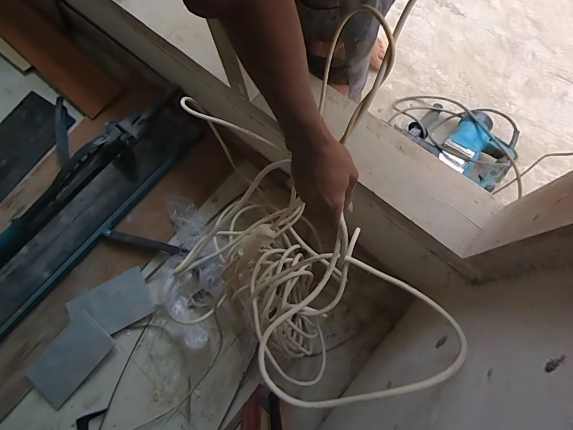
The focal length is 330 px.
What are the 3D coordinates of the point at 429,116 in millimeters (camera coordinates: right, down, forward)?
(471, -323, 1098)

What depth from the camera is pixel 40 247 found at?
95.1cm

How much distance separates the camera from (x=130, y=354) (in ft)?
2.94

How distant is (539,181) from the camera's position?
1025 mm

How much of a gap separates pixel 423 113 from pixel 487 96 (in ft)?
0.80

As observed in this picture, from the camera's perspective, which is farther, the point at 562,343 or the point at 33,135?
the point at 33,135

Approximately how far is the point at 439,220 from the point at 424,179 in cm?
8.3

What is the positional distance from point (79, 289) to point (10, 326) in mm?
208

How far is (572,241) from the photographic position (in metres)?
0.35

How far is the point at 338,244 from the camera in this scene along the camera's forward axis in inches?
20.10

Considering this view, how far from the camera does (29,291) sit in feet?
3.02

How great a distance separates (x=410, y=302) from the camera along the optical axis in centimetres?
85.5

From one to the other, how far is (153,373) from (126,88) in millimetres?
897

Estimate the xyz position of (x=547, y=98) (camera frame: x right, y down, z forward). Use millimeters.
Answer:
(879, -391, 1123)

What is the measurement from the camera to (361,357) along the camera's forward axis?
85.2 centimetres

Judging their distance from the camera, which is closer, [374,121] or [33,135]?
[374,121]

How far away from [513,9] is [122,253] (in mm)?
1578

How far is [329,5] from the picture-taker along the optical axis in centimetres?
51.7

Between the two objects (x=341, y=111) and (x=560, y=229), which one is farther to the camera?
(x=341, y=111)

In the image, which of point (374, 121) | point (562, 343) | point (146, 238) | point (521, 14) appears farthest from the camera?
point (521, 14)

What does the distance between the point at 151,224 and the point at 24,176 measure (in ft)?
1.40

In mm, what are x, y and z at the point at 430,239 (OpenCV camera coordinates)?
(265, 45, 616)

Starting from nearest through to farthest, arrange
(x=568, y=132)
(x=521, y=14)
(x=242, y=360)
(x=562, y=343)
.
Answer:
(x=562, y=343) → (x=242, y=360) → (x=568, y=132) → (x=521, y=14)
